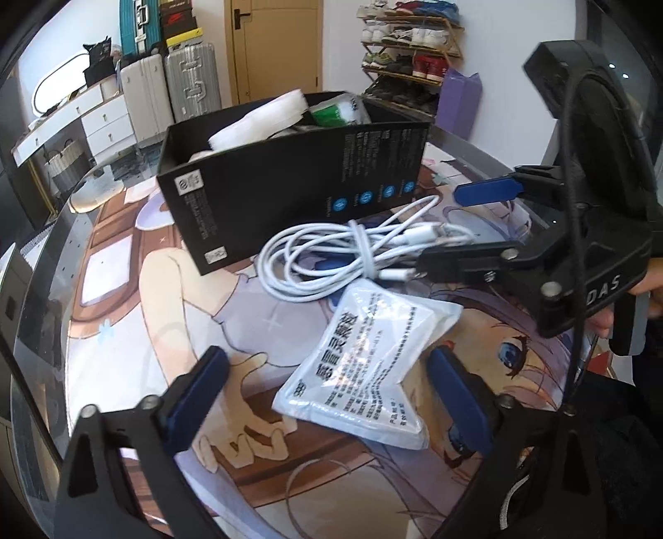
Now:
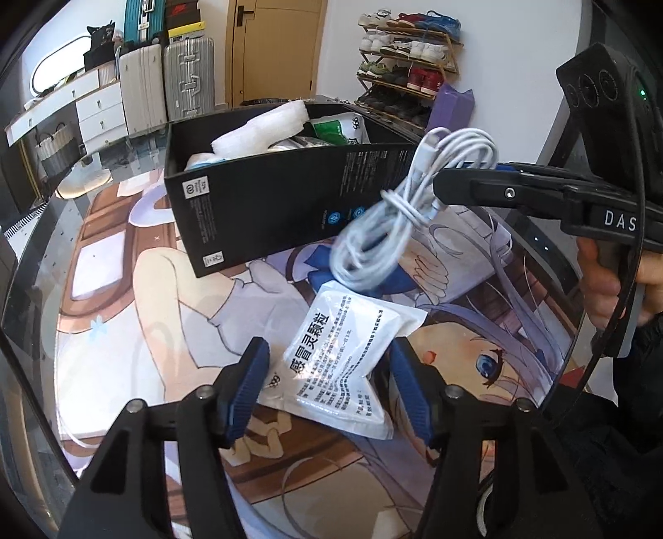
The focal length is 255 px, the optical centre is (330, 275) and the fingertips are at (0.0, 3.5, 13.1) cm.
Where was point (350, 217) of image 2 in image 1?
[357, 202]
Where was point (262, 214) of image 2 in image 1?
[261, 205]
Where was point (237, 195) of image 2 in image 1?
[234, 187]
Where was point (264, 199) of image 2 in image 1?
[262, 189]
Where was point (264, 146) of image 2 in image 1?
[261, 137]
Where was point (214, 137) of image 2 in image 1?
[211, 134]
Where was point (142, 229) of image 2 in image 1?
[148, 232]
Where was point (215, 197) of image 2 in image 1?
[210, 191]
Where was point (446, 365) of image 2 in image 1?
[467, 357]
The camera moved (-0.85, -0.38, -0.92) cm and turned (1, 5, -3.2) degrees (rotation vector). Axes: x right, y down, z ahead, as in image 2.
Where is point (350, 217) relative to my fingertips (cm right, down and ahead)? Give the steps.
In image 1: (357, 202)
Lens distortion: small
With the camera's turn undone = (357, 202) rotated by (-1, -5, 3.2) degrees = (338, 208)
Disparity in x = 338 - 350 = -12 px
Pixels from centre = 338 - 330 = 8 px
Depth = (focal length * move right - pixels from centre * move ahead) / disparity = (255 * (-0.85) - 8 * (-0.92)) / (-12) = (-216.75 - (-7.36)) / (-12) = -209.39 / (-12) = 17.4 cm
Right of the camera = (x - centre x) * depth / focal length = (350 - 330) * 17.4 / 255 = 1.4 cm
Down from the camera = (y - centre y) * depth / focal length = (217 - 275) * 17.4 / 255 = -4.0 cm
Offset = (right, down, depth) - fingertips = (1.4, -4.0, 17.4) - (0.0, 3.5, 13.1) = (1.4, -7.5, 4.3) cm
Would the fingertips close on that exact spot? no
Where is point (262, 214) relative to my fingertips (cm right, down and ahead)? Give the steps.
In image 1: (261, 205)
Lens distortion: small
With the camera's turn undone = (261, 205) rotated by (-1, -5, 3.2) degrees = (241, 203)
Disparity in x = 241 - 262 = -21 px
Pixels from centre = 241 - 330 = -89 px
Depth = (focal length * move right - pixels from centre * move ahead) / disparity = (255 * (-0.85) - (-89) * (-0.92)) / (-21) = (-216.75 - 81.88) / (-21) = -298.63 / (-21) = 14.2 cm
Right of the camera ≈ -4.0 cm
Down from the camera ≈ -3.6 cm
Offset = (right, down, depth) - fingertips = (-4.0, -3.6, 14.2) - (0.0, 3.5, 13.1) = (-4.0, -7.1, 1.1) cm
Would the fingertips close on that exact spot? no
